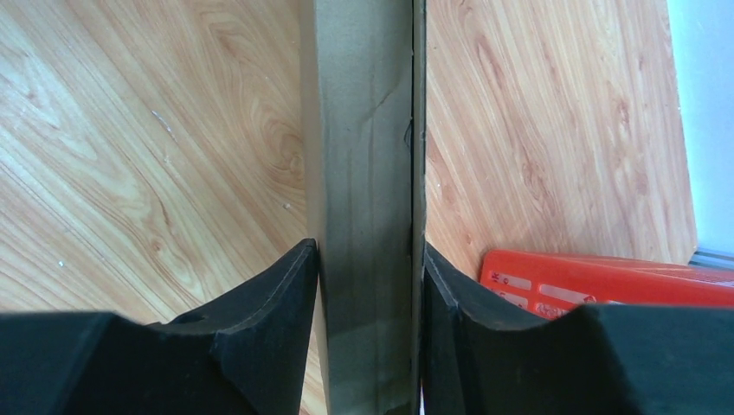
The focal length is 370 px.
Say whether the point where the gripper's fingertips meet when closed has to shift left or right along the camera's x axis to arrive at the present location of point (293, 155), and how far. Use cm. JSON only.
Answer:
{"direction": "left", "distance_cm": 3.8}

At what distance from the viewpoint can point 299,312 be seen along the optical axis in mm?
115

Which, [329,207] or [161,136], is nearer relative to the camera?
[329,207]

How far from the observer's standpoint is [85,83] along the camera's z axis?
0.175m

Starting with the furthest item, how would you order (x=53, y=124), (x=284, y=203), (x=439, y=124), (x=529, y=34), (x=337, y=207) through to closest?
(x=529, y=34), (x=439, y=124), (x=284, y=203), (x=53, y=124), (x=337, y=207)

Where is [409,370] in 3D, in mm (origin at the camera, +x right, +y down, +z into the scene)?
(15, 54, 122)

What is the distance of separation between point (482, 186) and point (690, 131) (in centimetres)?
47.6

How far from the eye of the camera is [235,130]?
21.4 centimetres

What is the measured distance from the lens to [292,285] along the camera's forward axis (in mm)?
103

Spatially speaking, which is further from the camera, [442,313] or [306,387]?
[306,387]

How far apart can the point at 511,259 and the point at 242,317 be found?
0.931ft

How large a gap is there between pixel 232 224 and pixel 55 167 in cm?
8.7

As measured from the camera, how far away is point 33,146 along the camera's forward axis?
0.168 meters

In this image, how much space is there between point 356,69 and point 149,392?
0.298ft

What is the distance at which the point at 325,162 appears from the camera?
112mm

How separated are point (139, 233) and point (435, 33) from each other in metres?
0.244

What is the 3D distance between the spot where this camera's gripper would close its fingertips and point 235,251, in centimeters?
10.3

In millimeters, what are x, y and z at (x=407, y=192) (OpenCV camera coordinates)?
(13, -4, 112)

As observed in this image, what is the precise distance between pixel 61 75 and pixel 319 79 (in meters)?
0.144

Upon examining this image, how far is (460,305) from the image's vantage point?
0.081 metres

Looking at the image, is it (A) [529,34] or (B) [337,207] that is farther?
(A) [529,34]

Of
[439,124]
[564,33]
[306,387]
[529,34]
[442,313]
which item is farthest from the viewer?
[564,33]

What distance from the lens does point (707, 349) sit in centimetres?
3.2

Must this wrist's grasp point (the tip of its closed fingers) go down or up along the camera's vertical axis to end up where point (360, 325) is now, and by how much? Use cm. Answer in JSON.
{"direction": "down", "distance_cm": 2.1}

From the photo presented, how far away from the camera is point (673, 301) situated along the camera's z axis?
20.6cm

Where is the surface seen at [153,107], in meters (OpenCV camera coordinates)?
(-0.109, -0.051, 0.191)

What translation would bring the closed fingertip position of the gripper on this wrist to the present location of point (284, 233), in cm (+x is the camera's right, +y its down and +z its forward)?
(-4.5, 0.0, 9.0)
